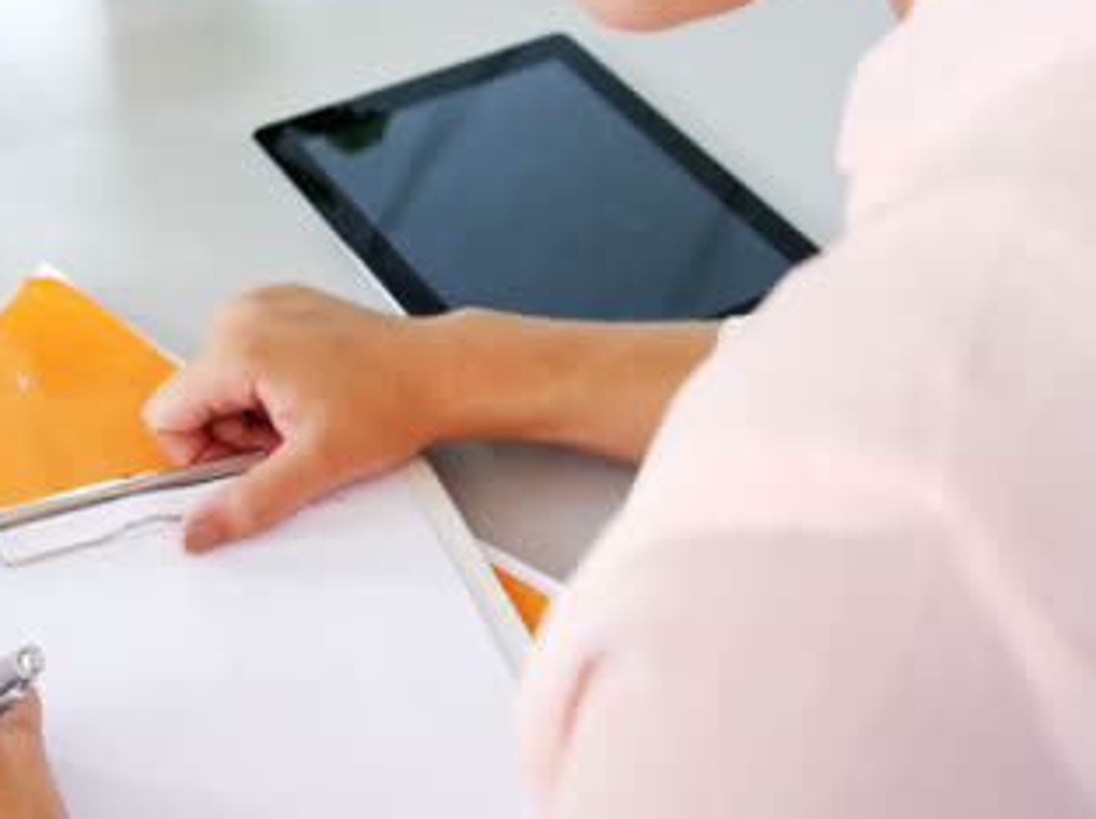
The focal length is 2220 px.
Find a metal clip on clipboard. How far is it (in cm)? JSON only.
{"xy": [103, 498], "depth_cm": 96.6}
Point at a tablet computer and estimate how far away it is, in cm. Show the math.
Pixel: (537, 197)
Edge pixels: (257, 134), (810, 253)
Size in the image = √((810 − 257)² + (253 − 134)²) = 566 px
Real size ≈ 29.1 cm
Depth = focal length × real size ÷ size in the image = 2220 × 29.1 ÷ 566 = 114.1 cm
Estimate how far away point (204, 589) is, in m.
0.941
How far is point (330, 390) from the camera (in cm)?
98.5
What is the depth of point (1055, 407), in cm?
56.0
